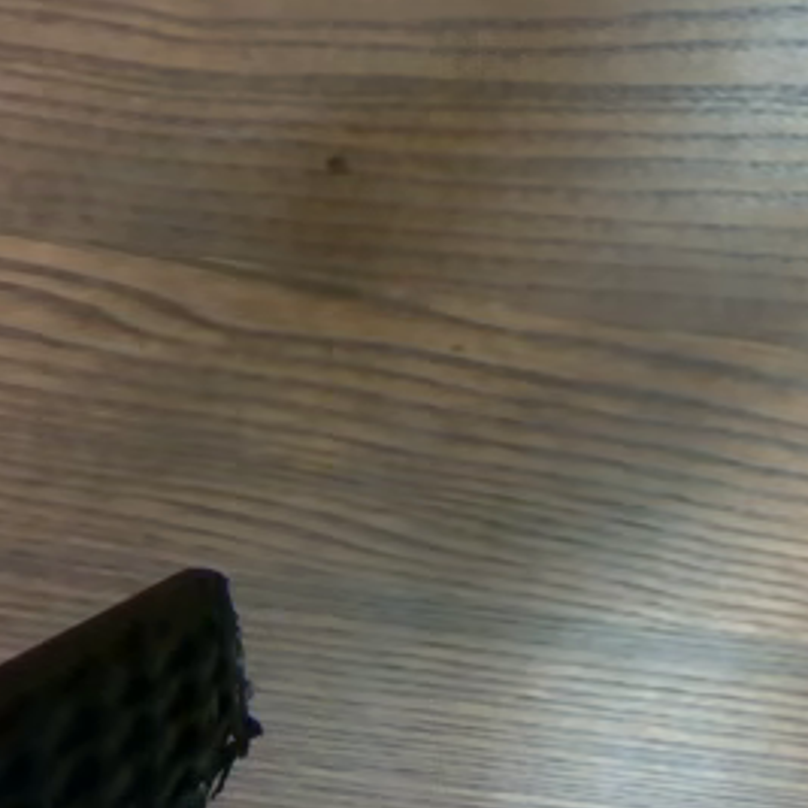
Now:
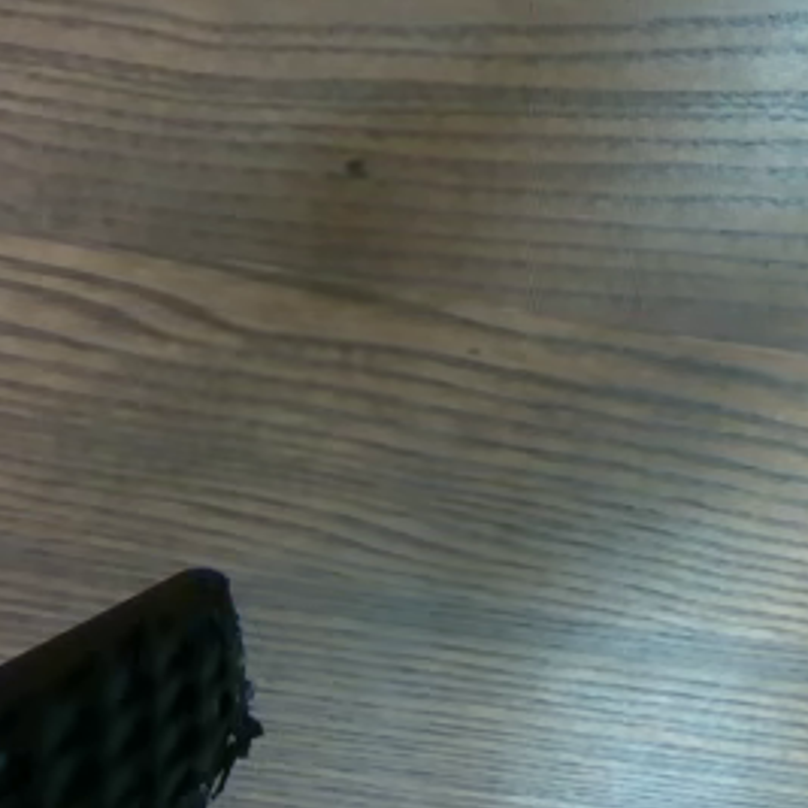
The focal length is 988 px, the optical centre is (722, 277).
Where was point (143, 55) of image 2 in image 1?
[120, 51]
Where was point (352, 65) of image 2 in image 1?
[332, 60]
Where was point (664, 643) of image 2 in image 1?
[650, 638]
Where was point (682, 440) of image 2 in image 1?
[666, 435]
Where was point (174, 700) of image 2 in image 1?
on the gripper
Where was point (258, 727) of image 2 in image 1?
on the gripper
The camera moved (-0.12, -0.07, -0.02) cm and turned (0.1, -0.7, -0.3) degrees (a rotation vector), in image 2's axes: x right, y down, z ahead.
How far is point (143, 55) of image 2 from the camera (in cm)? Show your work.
In image 1: (120, 51)
Lens distortion: small
Corrected for the turn = (120, 51) rotated by (-0.1, 0.7, 0.3) degrees = (138, 51)
Shift in x = 138 − 143 = -5 px, too small to triangulate
Depth ≈ 20.3 cm
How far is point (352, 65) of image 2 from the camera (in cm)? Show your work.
In image 1: (332, 60)
Lens distortion: small
Corrected for the turn = (332, 60) rotated by (-0.1, 0.7, 0.3) degrees = (347, 61)
Shift in x = 347 − 352 = -5 px, too small to triangulate
Depth ≈ 20.7 cm
